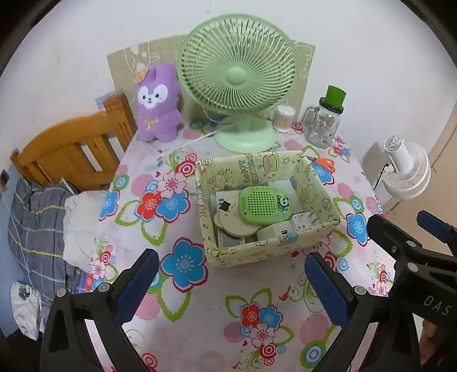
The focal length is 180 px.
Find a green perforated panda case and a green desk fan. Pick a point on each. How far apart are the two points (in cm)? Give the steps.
Green perforated panda case: at (262, 204), depth ≈ 28.9 cm
Green desk fan: at (237, 65), depth ≈ 21.4 cm
Gap in the image plane ≈ 22.2 cm
Depth gap = 28.9 − 21.4 = 7.5 cm
Straight-line distance = √(gap in the image plane² + depth gap²) = √(22.2² + 7.5²) = 23.4 cm
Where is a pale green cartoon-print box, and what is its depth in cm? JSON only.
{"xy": [240, 171], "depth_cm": 30.3}
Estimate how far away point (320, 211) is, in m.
0.259
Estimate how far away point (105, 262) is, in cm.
26.5
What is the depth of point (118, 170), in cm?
39.8
